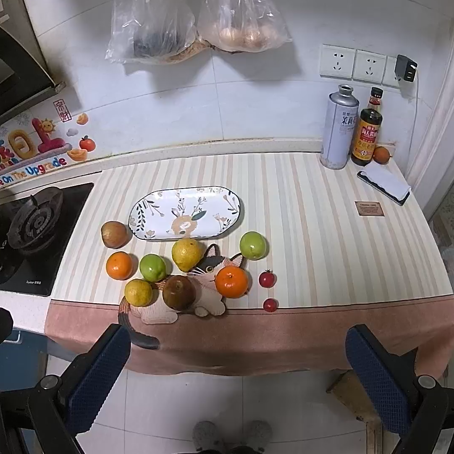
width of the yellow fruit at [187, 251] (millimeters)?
62 mm.

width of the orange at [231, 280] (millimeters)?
63 mm.

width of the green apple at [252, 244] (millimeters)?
54 mm.

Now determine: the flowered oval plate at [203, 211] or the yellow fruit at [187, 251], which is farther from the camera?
The flowered oval plate.

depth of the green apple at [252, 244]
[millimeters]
520 mm.

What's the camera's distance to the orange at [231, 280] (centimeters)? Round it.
48 cm.

